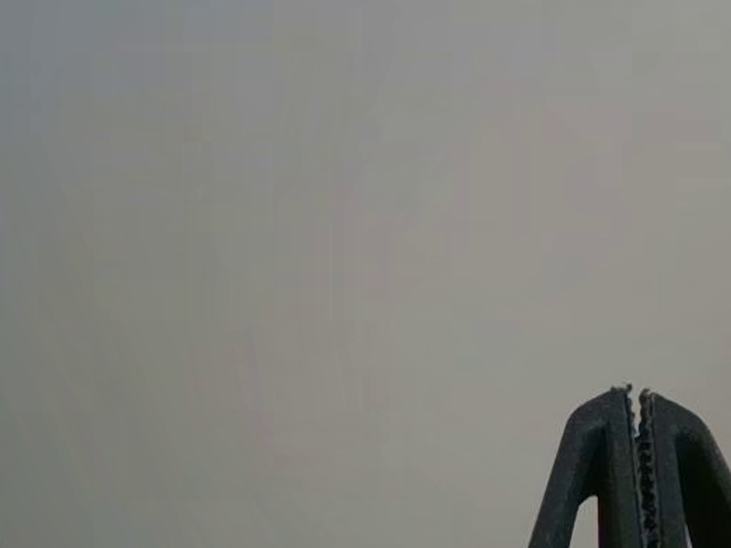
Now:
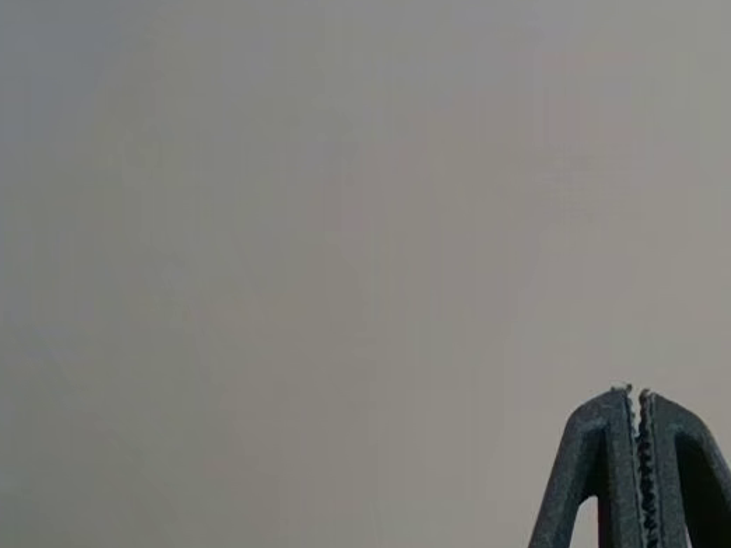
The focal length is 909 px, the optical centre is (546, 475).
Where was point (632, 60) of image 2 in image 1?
out of view
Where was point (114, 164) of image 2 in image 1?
out of view
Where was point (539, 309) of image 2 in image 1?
[407, 167]
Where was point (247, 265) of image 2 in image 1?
[37, 133]
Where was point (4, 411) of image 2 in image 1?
out of view
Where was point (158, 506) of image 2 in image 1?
out of view
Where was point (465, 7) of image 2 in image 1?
out of view
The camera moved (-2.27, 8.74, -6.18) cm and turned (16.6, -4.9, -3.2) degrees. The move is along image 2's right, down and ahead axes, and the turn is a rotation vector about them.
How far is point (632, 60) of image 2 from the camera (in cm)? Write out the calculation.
In image 1: out of view, so can't triangulate
Depth ≈ 51.0 cm
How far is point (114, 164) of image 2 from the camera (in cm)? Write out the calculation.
In image 1: out of view, so can't triangulate
Depth ≈ 54.0 cm
